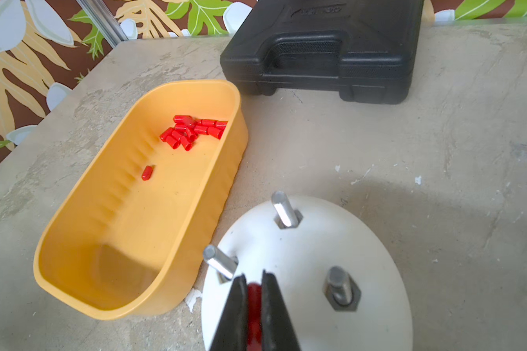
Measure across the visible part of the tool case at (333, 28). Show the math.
Actual size ≈ 22.5 cm
Opposite edges: (243, 22), (418, 35)
Size in pixels = √((418 − 243)² + (35 − 22)²) = 175 px
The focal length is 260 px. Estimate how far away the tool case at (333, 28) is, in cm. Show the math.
Distance from the camera = focal length × actual size ÷ size in pixels = 260 × 22.5 ÷ 175 = 33.4 cm
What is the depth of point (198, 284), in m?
0.251
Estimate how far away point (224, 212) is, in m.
0.288
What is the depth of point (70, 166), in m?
0.435
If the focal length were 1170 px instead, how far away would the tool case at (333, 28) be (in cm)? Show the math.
Distance from the camera = focal length × actual size ÷ size in pixels = 1170 × 22.5 ÷ 175 = 150.4 cm
